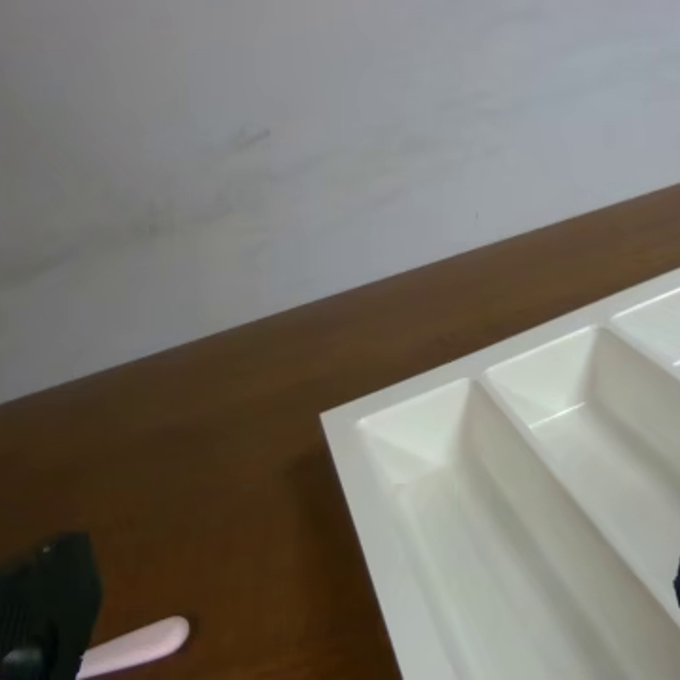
> Please give the horizontal and the vertical move that line up the jaws with the plastic knife at (136, 645). (Unit: m) Roughly is fine.
0.13 m to the left / 0.20 m down.
> Looking at this frame, should the TCP go left to align with the white tray at (439, 510)?
No.
> How far is the white tray at (439, 510) beyond where the jaws currently end, along the gripper axis? (Unit: m) Roughly is fine.
Approx. 0.19 m.
> how far ahead along the gripper direction is the plastic knife at (136, 645)
(Unit: m) Roughly is fine.
Approx. 0.14 m.
